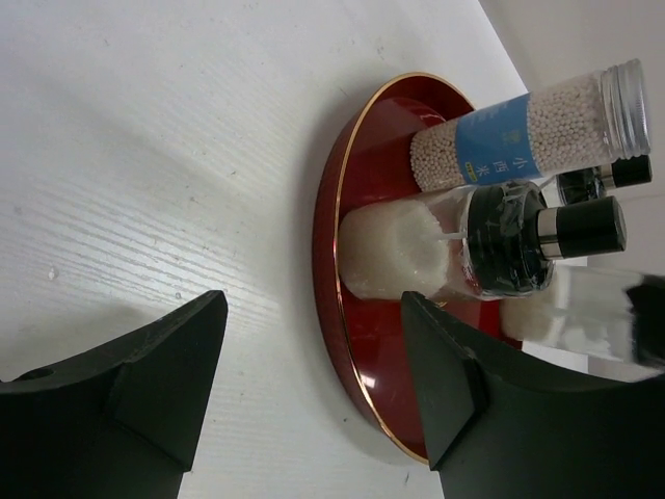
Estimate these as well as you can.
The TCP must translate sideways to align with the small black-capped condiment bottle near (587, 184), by 21.4 centimetres to the right.
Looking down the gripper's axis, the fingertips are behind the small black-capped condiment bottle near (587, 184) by 16.4 centimetres.
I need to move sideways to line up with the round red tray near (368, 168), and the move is 3.5 centimetres to the right.
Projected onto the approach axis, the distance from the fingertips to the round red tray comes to 14.5 centimetres.
